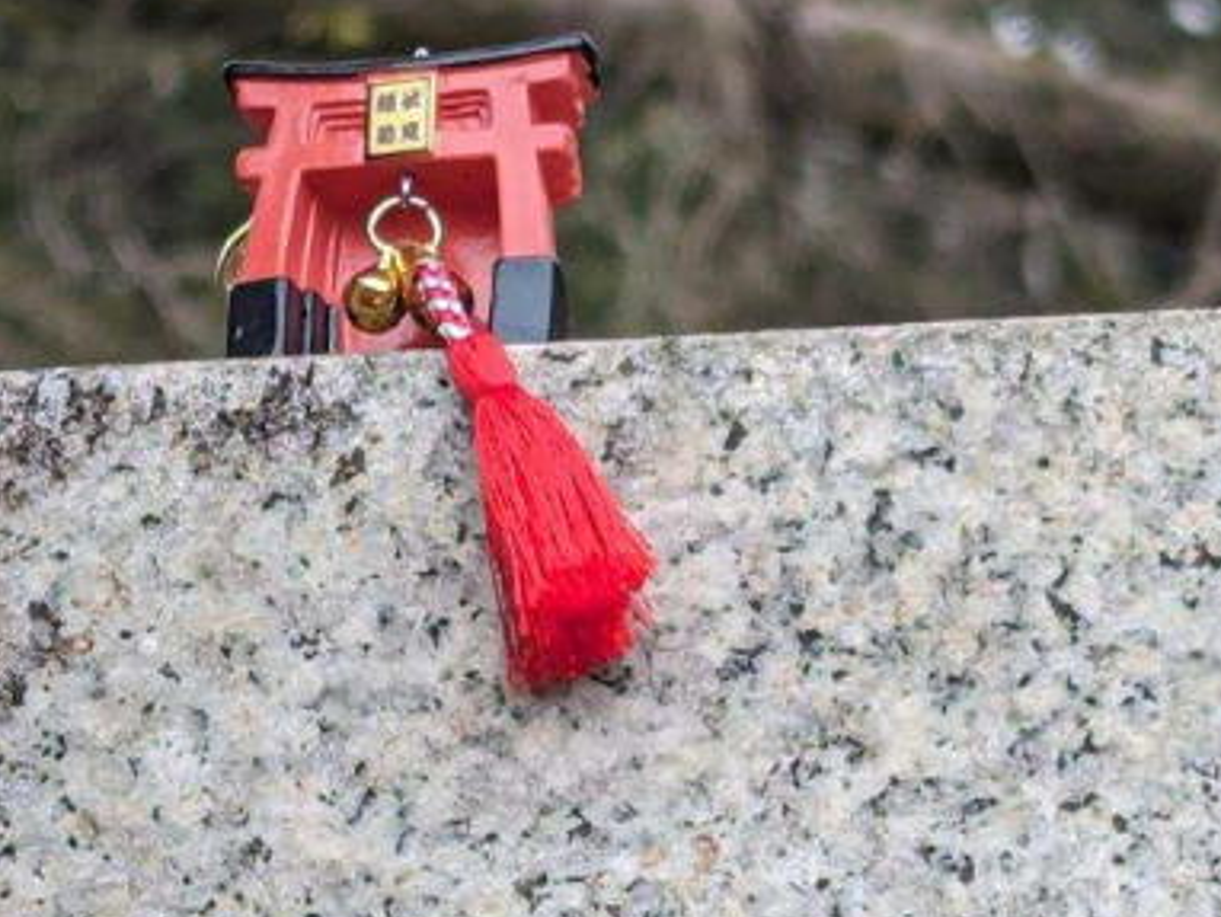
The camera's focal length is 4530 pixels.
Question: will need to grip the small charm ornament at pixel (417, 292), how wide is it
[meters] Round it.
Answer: 0.04 meters

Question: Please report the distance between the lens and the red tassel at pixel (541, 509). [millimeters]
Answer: 445 millimeters

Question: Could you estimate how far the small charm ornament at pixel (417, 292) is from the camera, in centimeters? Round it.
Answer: 48 centimeters

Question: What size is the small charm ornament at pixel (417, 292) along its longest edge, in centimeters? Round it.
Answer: 7 centimeters

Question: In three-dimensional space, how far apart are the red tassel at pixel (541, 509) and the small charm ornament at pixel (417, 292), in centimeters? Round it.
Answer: 4 centimeters

